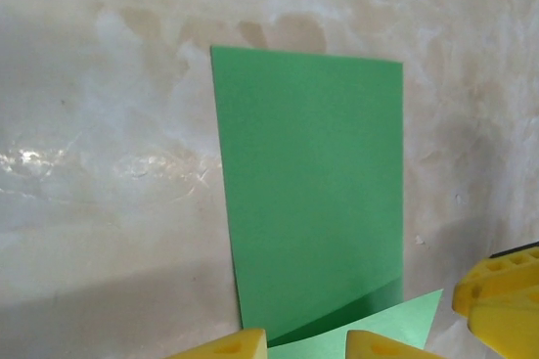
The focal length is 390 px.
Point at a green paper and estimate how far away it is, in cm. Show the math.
Position in the image: (311, 130)
Endpoints: (306, 55), (311, 334)
Size in pixels = sqrt((311 - 306)^2 + (334 - 55)^2) = 279 px
Physical size ≈ 11.1 cm
Depth = focal length * physical size / size in pixels = 390 * 11.1 / 279 = 15.5 cm
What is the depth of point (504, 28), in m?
0.268
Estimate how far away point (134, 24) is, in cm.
9.9
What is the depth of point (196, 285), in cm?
12.1
